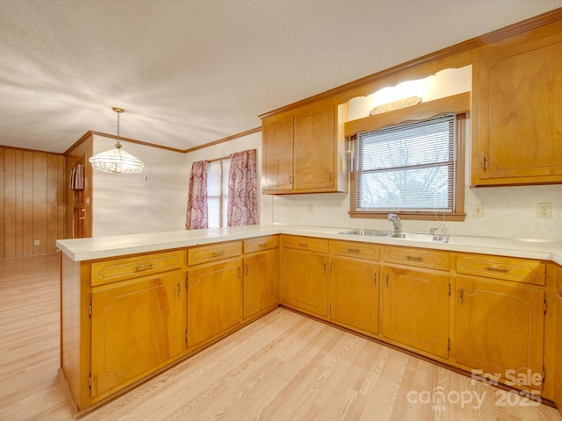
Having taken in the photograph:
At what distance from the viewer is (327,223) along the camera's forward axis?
120 inches

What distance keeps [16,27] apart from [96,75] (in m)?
0.63

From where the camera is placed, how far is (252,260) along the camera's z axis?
2.41 m

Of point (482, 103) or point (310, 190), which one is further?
point (310, 190)

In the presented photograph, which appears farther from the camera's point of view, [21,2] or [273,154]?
[273,154]

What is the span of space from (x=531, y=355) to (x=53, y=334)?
3713mm

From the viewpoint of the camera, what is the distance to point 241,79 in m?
2.38

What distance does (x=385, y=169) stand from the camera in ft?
8.63

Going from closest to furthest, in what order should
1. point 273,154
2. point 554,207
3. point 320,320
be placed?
point 554,207 → point 320,320 → point 273,154

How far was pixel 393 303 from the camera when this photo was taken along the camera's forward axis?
1970 mm

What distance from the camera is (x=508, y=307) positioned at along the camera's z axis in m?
1.52

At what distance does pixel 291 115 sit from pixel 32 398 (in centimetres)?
323

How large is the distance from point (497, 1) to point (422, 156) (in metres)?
1.20

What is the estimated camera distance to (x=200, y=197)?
193 inches

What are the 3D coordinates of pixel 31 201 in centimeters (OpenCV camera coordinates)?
(-575, -21, 550)

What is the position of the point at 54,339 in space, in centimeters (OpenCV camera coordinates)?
(-201, 115, 212)

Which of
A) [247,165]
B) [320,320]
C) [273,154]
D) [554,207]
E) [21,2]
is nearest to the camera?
[21,2]

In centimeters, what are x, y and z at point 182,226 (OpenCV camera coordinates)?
(-229, 38, 555)

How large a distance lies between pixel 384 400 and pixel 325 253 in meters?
1.18

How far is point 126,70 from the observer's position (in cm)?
223

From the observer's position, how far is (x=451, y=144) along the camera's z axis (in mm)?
2234

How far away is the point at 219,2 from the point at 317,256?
2.15 m

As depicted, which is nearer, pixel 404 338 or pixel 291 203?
pixel 404 338
